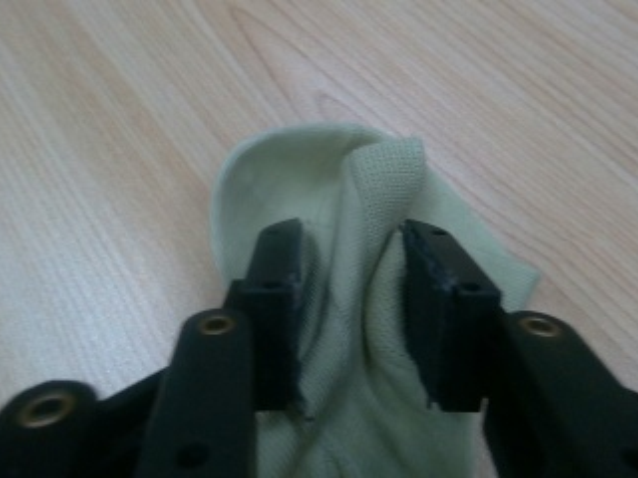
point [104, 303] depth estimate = 0.111 m.
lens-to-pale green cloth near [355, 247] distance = 0.093 m.
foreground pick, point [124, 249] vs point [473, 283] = Point [473, 283].
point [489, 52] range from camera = 0.148 m.
